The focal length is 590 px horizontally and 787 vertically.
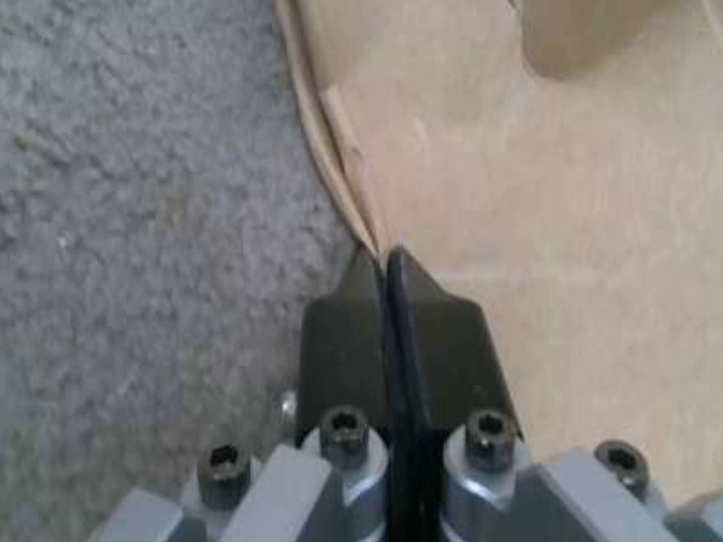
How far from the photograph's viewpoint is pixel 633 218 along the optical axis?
0.188m

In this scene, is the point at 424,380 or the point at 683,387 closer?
the point at 424,380

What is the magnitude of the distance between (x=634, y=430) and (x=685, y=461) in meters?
0.017

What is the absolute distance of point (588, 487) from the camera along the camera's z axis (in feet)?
0.250

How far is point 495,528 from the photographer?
89 millimetres

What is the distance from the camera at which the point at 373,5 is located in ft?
0.554

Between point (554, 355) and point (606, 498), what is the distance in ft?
0.323

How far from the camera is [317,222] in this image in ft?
0.529

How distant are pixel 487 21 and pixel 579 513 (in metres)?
0.135

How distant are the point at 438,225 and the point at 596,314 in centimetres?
5.2

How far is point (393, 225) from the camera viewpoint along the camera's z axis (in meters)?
0.162

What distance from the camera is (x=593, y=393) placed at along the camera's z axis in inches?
6.76

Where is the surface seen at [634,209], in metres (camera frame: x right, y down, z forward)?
(0.084, -0.014, 0.188)

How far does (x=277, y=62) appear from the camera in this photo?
0.164 m

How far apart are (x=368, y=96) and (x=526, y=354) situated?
6.9 cm

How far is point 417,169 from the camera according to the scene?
16.8 centimetres

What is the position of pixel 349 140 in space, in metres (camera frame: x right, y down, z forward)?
(-0.003, -0.026, 0.161)

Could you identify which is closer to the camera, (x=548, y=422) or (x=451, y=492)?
(x=451, y=492)

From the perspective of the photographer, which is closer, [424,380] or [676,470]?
[424,380]

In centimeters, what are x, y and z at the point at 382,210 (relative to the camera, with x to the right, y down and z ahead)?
(0.5, -1.2, 16.1)
